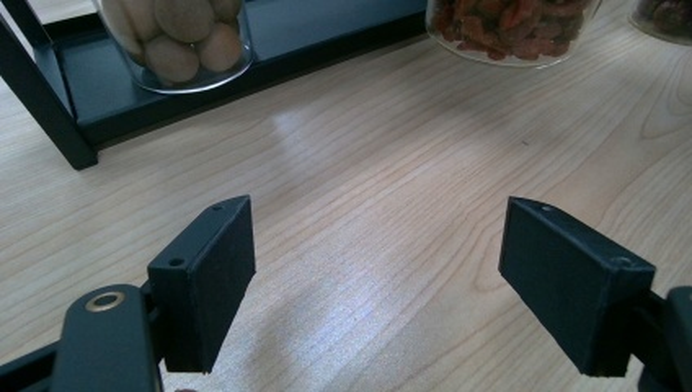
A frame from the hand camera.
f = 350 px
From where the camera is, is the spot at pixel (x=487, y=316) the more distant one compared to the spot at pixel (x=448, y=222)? No
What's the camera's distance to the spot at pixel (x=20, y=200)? I'd estimate 12.8 cm.
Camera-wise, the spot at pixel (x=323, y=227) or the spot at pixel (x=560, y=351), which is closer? The spot at pixel (x=560, y=351).
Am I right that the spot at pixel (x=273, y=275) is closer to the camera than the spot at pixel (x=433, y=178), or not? Yes
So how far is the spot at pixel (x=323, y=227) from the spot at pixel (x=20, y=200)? Roughly 11.3 cm.
